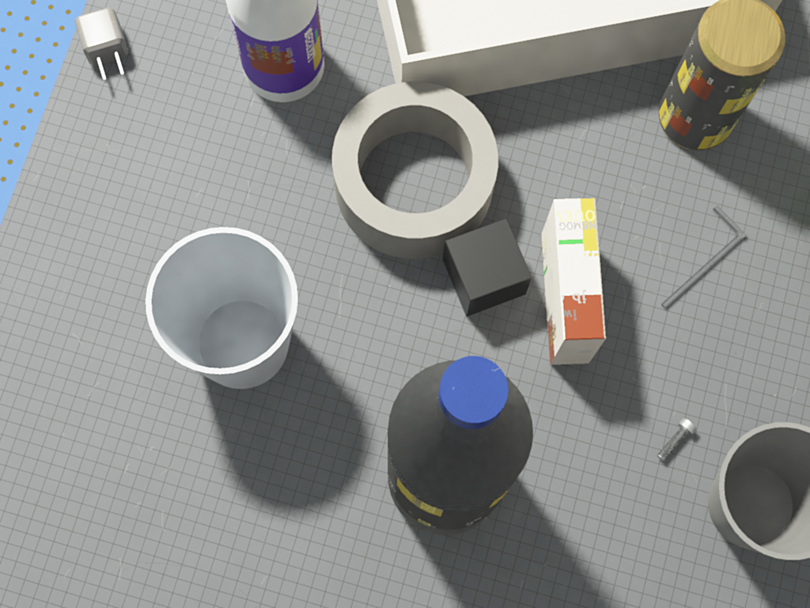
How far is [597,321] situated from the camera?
839 mm

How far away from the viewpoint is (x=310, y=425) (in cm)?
89.5

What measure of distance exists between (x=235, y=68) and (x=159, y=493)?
0.990ft

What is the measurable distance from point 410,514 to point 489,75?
30.6cm

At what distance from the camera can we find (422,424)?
2.194 ft

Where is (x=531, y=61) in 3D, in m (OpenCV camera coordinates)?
(0.086, -0.164, 0.920)

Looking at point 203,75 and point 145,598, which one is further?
point 203,75

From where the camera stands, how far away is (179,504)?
88.1cm

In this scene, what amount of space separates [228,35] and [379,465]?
0.324 metres

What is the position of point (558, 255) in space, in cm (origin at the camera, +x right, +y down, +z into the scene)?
(9.6, -3.0, 85.0)

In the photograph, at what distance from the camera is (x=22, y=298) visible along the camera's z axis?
0.915m

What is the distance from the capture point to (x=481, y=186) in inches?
34.95

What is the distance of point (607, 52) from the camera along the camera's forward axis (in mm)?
933

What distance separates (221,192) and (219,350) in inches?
4.41

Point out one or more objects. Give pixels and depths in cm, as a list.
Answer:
- cube (486,267): 87.9 cm
- cup (766,492): 88.4 cm

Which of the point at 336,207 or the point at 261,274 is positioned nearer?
the point at 261,274

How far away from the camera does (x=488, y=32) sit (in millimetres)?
964
